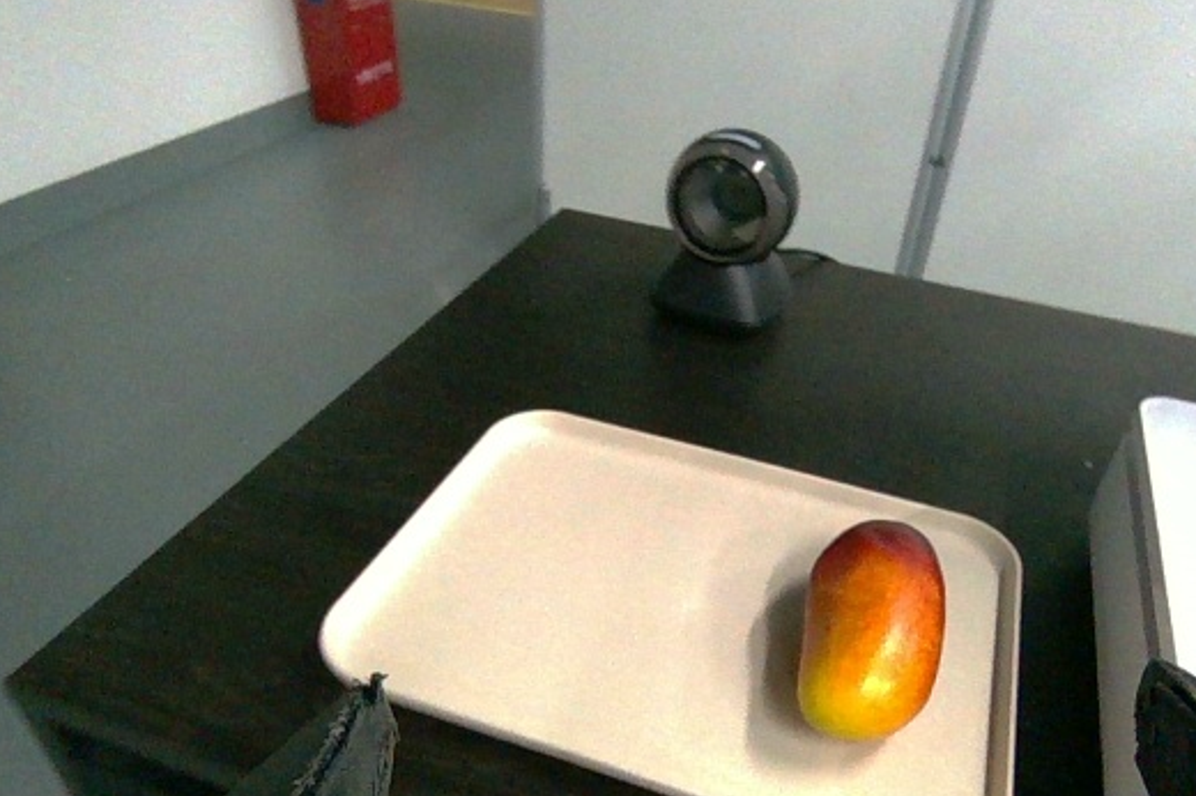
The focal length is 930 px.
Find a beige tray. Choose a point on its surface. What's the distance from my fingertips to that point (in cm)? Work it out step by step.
Where the fingertips would meet: at (759, 696), depth ≈ 10.0 cm
Beige tray: at (589, 580), depth ≈ 45.9 cm
Forward = object depth - fingertip depth = 45.9 - 10.0 = 35.9 cm
Right of the fingertips ≈ -5.3 cm
Down from the fingertips ≈ 2.4 cm
Straight-line distance = sqrt(forward^2 + right^2 + down^2) = sqrt(35.9^2 + (-5.3)^2 + 2.4^2) = 36.4 cm
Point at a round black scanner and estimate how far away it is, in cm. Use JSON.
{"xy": [730, 224], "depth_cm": 63.6}
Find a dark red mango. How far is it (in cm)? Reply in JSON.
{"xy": [875, 629], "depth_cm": 37.7}
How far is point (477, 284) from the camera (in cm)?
70.0
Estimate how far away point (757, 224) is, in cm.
62.5
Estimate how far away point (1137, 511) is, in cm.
41.4
